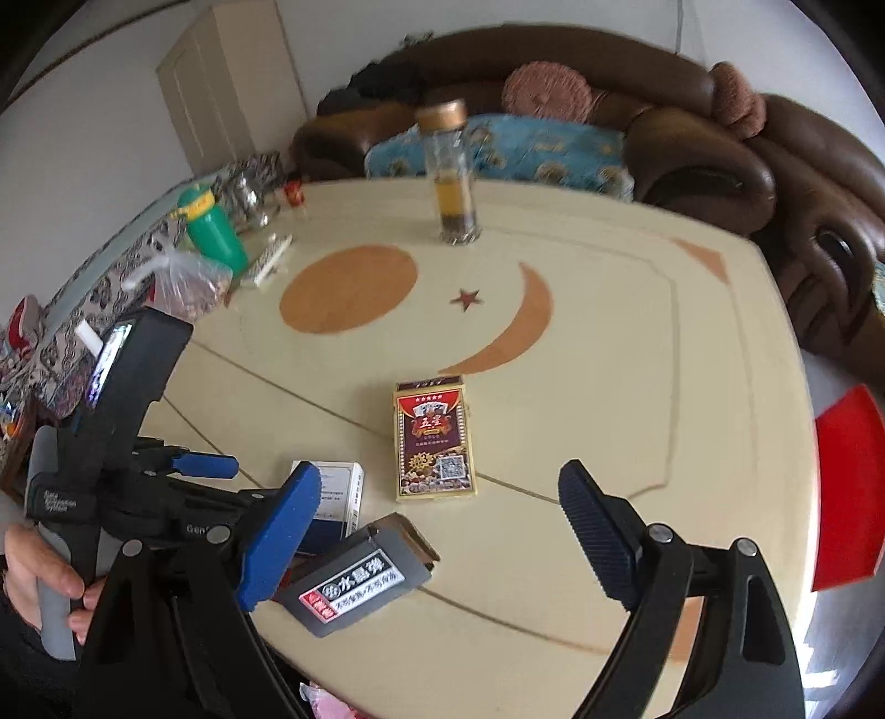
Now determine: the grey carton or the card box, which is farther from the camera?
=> The card box
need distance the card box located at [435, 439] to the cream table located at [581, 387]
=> 14.3 centimeters
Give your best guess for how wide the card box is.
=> 5.5 centimeters
